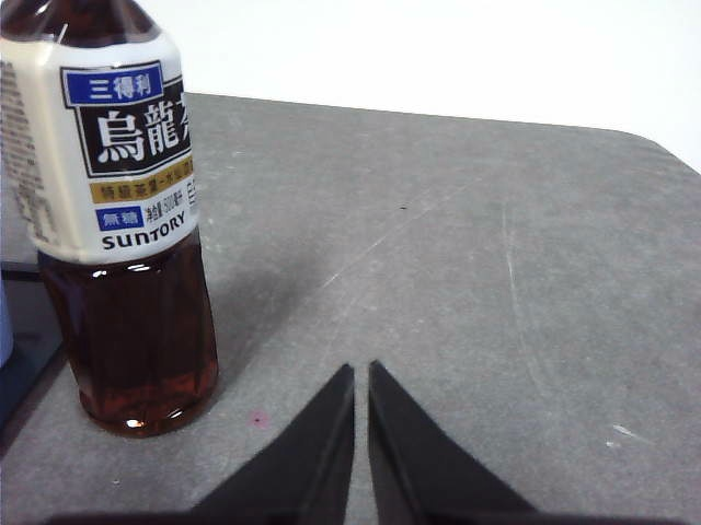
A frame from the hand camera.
I need to know: is the spot at pixel <468, 464> over 3 centimetres from the camera? True or false?
True.
I want to know how far the spot at pixel <566, 217> is from the camera.
Approximately 46.6 centimetres.
Quick sanity check: the spot at pixel <41, 413> more than 50 centimetres out from the camera? True or false?
False.
Find the depth of the spot at pixel <248, 448>.
It's roughly 23.2 centimetres from the lens.
How far does the spot at pixel <300, 20> lie from the point of view of this shot?
Approximately 62.8 centimetres.
From where this photo was taken, how far away is the spot at pixel <131, 457>?
It's roughly 22.3 centimetres from the lens.
The spot at pixel <468, 464> to the spot at pixel <248, 448>, how far?
About 17.9 centimetres apart.
